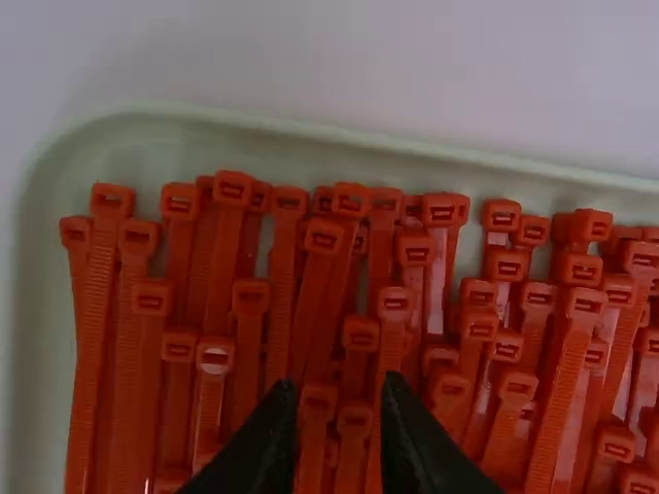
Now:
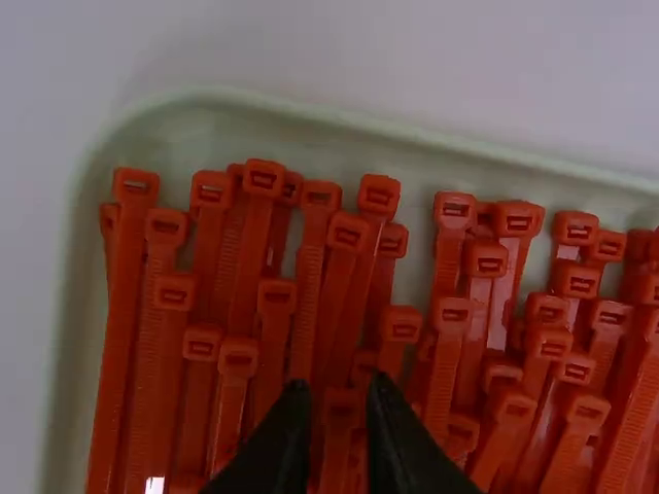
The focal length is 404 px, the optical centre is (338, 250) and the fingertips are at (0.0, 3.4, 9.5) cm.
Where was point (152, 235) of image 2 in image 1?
[125, 245]
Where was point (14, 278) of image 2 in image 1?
out of view
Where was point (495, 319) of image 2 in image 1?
[433, 305]
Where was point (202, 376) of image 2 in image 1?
[181, 376]
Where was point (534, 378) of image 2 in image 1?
[468, 358]
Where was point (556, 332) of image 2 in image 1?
[483, 315]
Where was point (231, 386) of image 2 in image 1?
[209, 383]
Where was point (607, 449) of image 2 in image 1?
[540, 420]
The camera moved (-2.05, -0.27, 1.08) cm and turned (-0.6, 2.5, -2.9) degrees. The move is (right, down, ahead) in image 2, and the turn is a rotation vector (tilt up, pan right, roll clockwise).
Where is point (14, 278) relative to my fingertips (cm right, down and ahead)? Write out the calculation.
Match in image 1: out of view, so can't triangulate
Depth ≈ 10.5 cm
Right of the camera = (x - centre x) * depth / focal length = (14 - 338) * 10.5 / 404 = -8.4 cm
Down from the camera = (y - centre y) * depth / focal length = (278 - 250) * 10.5 / 404 = 0.7 cm
Offset = (right, down, depth) - fingertips = (-8.4, 0.7, 10.5) - (0.0, 3.4, 9.5) = (-8.4, -2.7, 1.0) cm
Between the fingers? no
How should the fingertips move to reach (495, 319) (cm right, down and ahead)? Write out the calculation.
Match in image 1: (433, 305)
Lens distortion: small
Corrected for the turn = (433, 305) rotated by (0.6, -2.5, 2.9) degrees = (412, 304)
Disparity in x = 412 - 495 = -83 px
Pixels from centre = 412 - 338 = 74 px
Depth = (focal length * move right - pixels from centre * move ahead) / disparity = (404 * (-2.05) - 74 * 1.08) / (-83) = (-828.2 - 79.92) / (-83) = -908.12 / (-83) = 10.9 cm
Right of the camera = (x - centre x) * depth / focal length = (495 - 338) * 10.9 / 404 = 4.2 cm
Down from the camera = (y - centre y) * depth / focal length = (319 - 250) * 10.9 / 404 = 1.9 cm
Offset = (right, down, depth) - fingertips = (4.2, 1.9, 10.9) - (0.0, 3.4, 9.5) = (4.2, -1.5, 1.4) cm
Between the fingers? no
